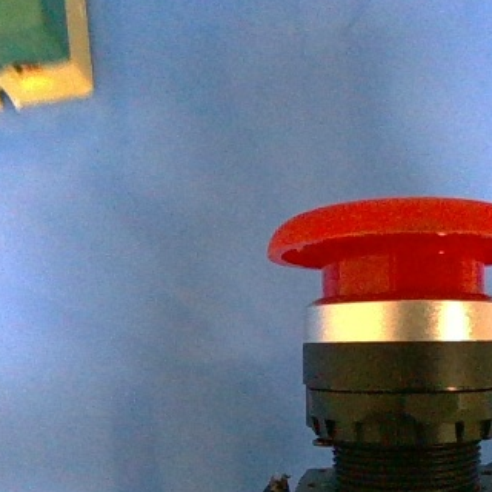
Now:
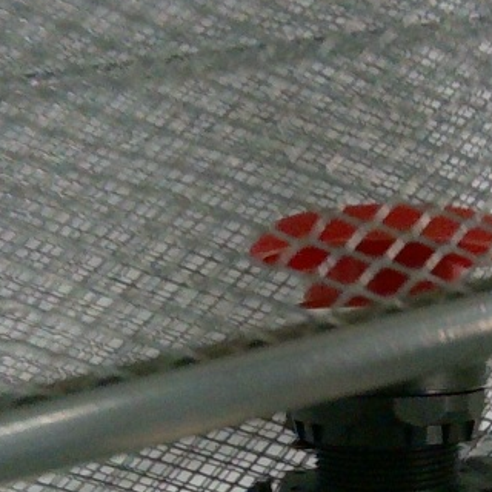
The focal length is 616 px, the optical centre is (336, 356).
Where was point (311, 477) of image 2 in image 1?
on the gripper
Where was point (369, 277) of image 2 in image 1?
moved
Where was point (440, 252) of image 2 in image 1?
moved
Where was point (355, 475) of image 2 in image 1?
moved
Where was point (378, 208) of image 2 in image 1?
moved
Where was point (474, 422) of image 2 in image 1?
on the gripper
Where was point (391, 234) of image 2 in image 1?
moved
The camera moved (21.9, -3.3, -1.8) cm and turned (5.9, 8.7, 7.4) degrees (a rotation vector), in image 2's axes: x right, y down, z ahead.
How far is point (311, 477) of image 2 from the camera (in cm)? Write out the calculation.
Match in image 1: it moves with the camera, so can't triangulate
Estimated depth ≈ 8.6 cm
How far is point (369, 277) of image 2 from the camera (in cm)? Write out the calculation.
Match in image 1: it moved, so can't triangulate
Estimated depth ≈ 7.6 cm
